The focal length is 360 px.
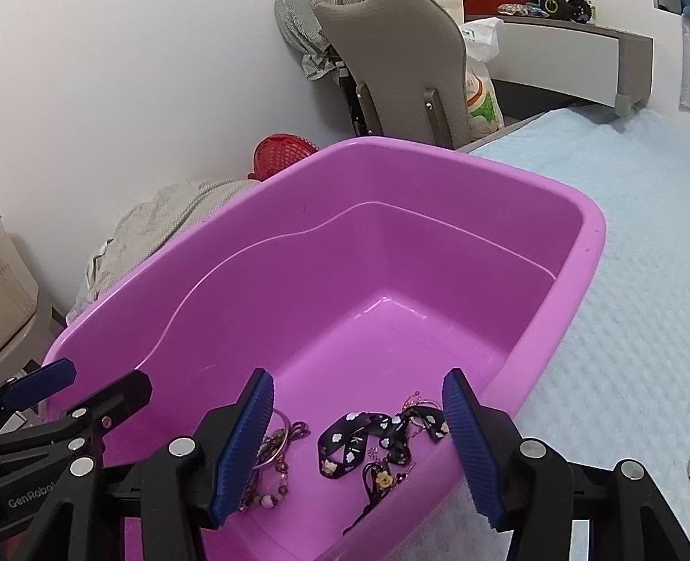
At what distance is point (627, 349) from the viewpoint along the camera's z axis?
0.931 ft

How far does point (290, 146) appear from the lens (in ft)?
3.347

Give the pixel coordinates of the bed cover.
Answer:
[676, 306]

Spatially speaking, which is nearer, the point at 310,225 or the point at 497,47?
the point at 310,225

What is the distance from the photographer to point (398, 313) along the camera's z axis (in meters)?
0.393

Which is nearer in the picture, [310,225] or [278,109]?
[310,225]

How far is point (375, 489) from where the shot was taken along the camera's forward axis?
0.251 metres

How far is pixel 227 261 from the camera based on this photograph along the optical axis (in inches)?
11.25

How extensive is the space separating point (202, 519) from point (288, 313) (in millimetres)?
288

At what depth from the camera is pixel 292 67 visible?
3.689 feet

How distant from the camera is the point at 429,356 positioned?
344mm

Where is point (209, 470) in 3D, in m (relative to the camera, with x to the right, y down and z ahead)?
(-0.032, 0.044, 0.071)

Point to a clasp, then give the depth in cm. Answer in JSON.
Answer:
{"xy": [356, 442], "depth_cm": 29.0}

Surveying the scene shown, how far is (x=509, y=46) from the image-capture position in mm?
737

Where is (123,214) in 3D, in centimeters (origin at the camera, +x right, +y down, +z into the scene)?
(-75.5, -23.2, 103.0)

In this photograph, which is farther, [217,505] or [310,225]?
[310,225]

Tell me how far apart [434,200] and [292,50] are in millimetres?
1140

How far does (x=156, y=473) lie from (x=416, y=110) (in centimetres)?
90.2

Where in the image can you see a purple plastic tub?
(559, 272)

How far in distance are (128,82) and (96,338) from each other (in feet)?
3.413
